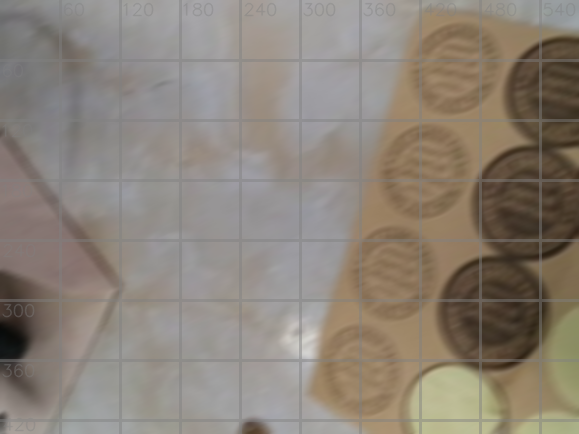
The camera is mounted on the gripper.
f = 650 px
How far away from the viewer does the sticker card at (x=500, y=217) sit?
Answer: Approx. 0.157 m.
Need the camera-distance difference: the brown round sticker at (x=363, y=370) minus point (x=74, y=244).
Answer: Approx. -0.079 m.
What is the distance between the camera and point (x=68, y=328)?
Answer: Approx. 0.256 m.
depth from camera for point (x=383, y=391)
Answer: Approx. 0.173 m.
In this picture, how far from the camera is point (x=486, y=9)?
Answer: Approx. 0.162 m.
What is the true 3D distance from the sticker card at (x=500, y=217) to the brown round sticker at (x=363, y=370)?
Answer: Approx. 0.056 m.
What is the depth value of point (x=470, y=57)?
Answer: Approx. 0.164 m.
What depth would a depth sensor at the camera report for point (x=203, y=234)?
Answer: Approx. 0.216 m.
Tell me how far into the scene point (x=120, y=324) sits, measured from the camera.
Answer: Approx. 0.237 m.
